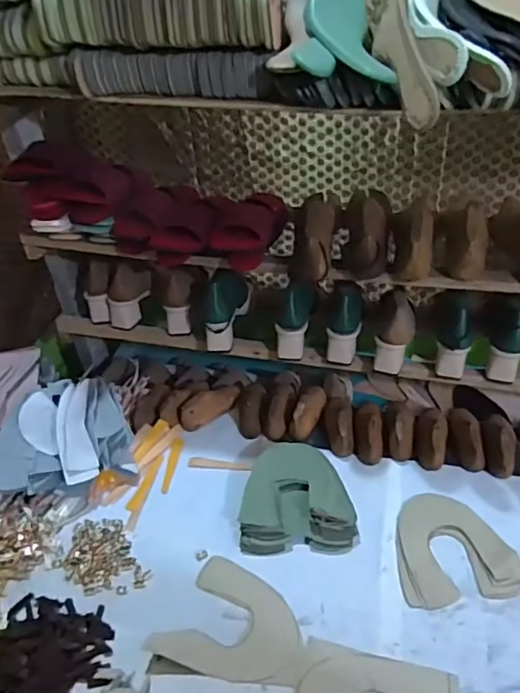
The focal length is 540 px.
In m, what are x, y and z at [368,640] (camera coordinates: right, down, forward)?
(0.140, 0.382, 0.699)

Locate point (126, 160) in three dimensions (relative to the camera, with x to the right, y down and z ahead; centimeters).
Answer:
(-30.8, -42.9, 123.7)

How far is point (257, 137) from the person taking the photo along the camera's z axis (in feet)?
3.718

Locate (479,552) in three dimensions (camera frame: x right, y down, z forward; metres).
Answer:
(0.322, 0.301, 0.786)

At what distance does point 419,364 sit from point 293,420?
0.822 ft

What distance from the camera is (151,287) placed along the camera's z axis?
114.0cm

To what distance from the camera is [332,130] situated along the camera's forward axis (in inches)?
42.89

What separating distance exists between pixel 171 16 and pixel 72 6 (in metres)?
0.136

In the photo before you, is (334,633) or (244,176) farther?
(244,176)

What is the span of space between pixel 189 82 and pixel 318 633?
2.539ft

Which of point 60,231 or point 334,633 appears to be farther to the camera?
point 60,231

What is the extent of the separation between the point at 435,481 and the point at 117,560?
1.706 feet

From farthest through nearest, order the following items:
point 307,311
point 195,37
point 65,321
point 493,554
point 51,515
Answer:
1. point 65,321
2. point 307,311
3. point 51,515
4. point 493,554
5. point 195,37

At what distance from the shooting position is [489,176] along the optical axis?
1.061 metres

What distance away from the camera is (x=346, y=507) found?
2.707ft

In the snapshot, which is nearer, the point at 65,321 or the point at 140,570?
the point at 140,570

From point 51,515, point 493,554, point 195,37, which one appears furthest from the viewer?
point 51,515

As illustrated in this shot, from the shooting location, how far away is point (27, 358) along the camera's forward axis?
40.06 inches

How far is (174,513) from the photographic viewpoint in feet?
2.873

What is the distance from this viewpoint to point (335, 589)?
75.8 centimetres

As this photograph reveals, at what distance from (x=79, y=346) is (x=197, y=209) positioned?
0.577 m

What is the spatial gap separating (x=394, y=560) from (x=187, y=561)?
1.004ft

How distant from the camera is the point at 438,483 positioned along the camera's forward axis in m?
0.884
